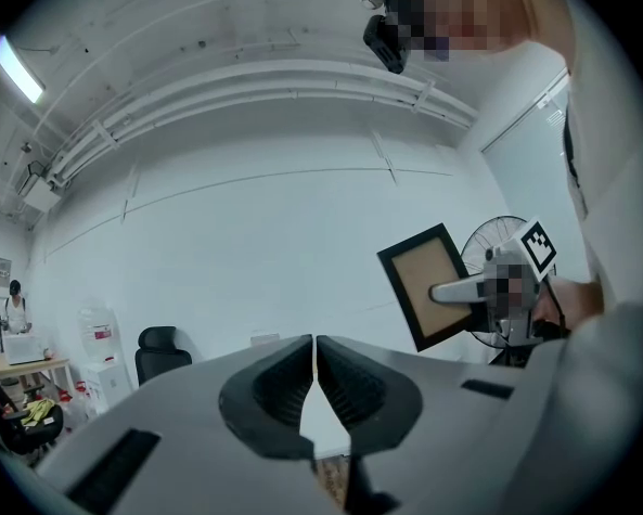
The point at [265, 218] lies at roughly 41.7 inches from the camera.
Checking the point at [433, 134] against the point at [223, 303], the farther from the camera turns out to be the point at [433, 134].
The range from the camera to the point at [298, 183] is 45.1 inches.
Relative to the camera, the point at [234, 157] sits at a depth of 44.4 inches.
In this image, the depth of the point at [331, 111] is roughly 54.6 inches.
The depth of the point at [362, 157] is 50.5 inches.
